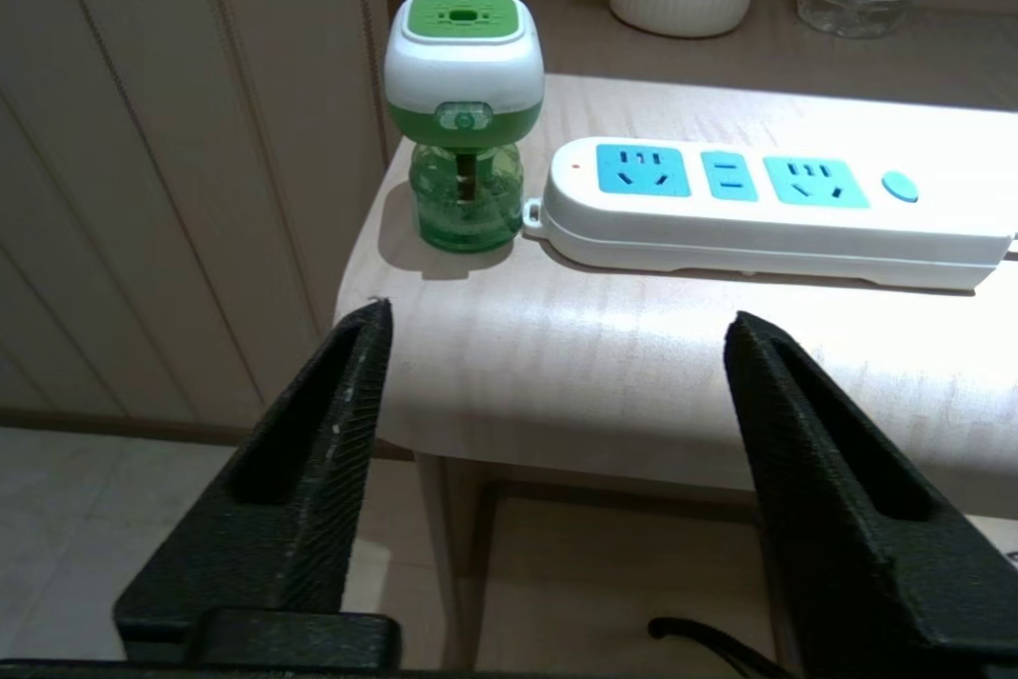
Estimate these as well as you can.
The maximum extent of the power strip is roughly 17 cm.
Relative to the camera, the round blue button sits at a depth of 23 cm.
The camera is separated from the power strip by 22 cm.
